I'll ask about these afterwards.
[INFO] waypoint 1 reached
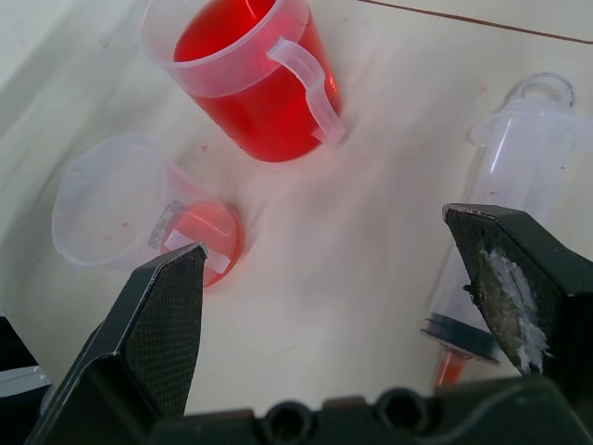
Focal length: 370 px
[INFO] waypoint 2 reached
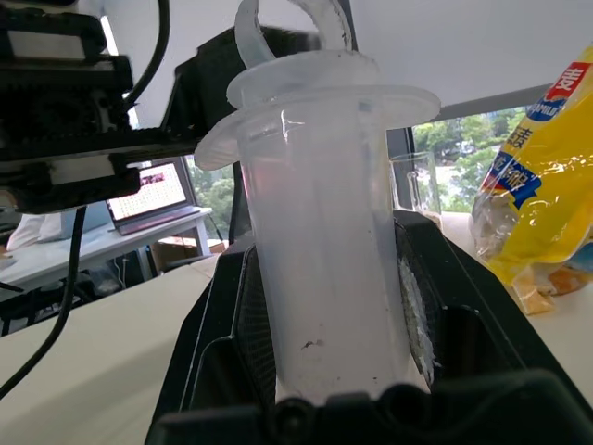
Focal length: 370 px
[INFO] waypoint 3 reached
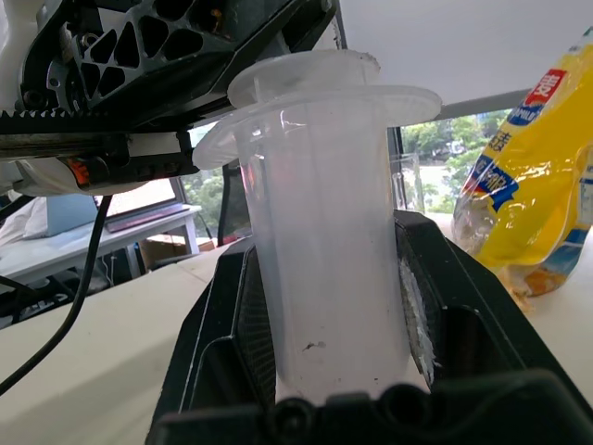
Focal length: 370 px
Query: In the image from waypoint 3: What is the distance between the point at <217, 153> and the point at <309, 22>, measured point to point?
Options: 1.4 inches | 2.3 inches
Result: 1.4 inches
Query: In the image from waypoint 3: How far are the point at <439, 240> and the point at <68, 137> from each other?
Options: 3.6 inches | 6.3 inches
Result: 3.6 inches
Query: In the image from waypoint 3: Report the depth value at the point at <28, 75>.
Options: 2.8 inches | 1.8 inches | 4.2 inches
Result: 4.2 inches
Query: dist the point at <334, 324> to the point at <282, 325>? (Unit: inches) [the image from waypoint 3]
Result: 0.5 inches.
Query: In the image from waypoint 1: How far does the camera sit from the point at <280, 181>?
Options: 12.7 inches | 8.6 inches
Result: 8.6 inches
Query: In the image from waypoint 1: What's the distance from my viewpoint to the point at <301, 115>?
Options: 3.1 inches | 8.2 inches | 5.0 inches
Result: 8.2 inches
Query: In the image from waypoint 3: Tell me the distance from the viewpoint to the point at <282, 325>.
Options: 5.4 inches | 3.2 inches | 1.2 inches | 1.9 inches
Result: 3.2 inches
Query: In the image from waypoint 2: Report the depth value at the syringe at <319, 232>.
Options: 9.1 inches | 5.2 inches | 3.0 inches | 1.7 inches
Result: 3.0 inches
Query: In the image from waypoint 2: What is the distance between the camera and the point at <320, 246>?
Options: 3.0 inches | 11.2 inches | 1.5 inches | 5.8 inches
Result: 3.0 inches
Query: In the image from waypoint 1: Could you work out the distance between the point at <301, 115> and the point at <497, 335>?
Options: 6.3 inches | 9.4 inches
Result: 6.3 inches
